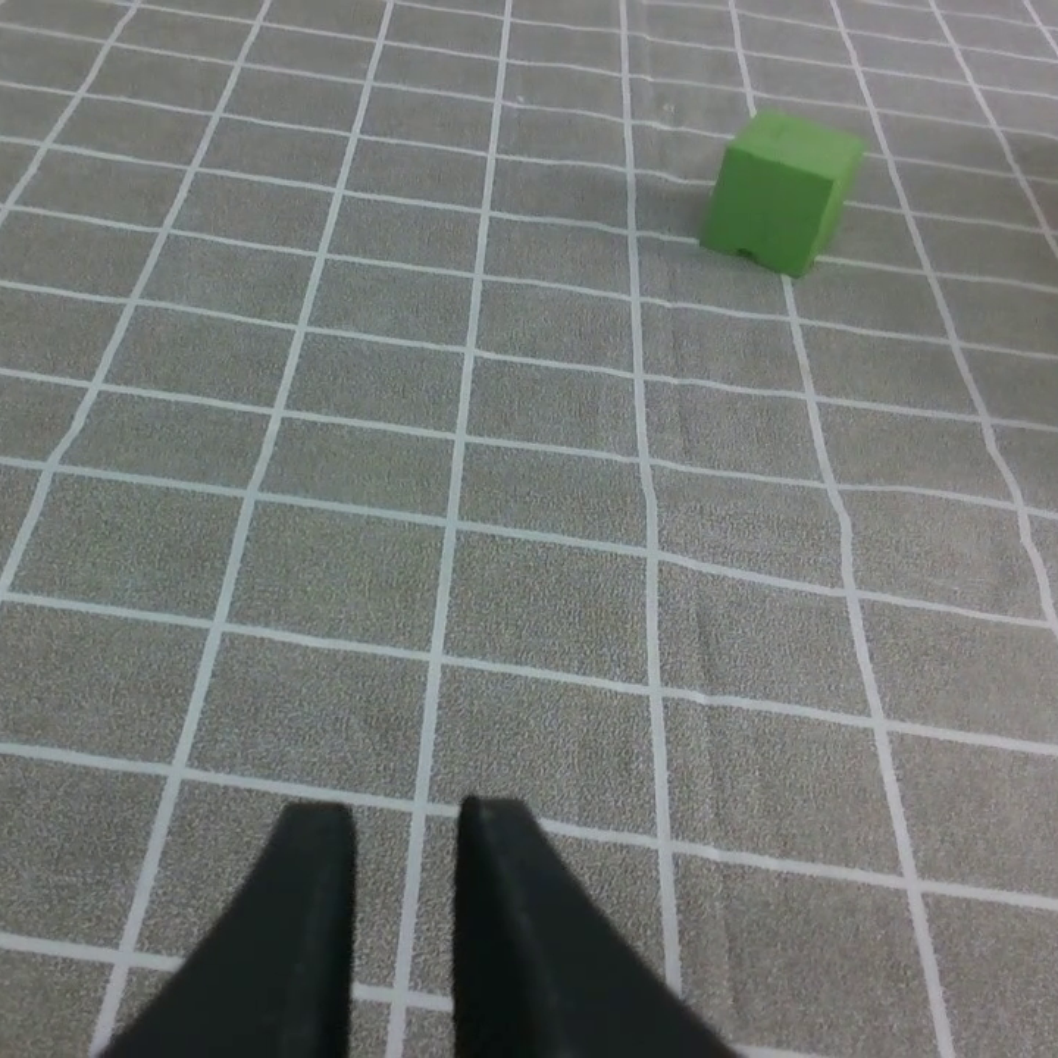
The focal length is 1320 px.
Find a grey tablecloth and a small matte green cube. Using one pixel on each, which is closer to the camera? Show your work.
Grey tablecloth: pixel (234, 440), depth ≈ 33.4 cm
Small matte green cube: pixel (782, 191), depth ≈ 40.9 cm
Comparison: 33.4 < 40.9
Closer: grey tablecloth
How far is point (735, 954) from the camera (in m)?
0.242
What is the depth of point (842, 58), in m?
0.558
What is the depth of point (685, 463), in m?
0.345
